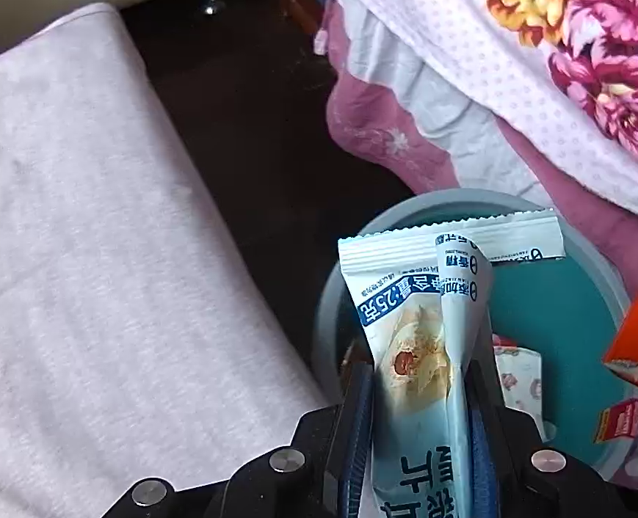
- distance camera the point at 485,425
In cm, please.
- I'd say 8.4 cm.
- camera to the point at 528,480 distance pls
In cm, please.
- The camera is 6.7 cm from the point at 528,480.
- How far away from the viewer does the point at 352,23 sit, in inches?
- I'd estimate 21.0 in.
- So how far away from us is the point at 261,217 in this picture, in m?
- The camera is 0.865 m from the point at 261,217.
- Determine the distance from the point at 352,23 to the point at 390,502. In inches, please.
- About 22.4 in, straight-line.
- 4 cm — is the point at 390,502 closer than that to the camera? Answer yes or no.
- No.
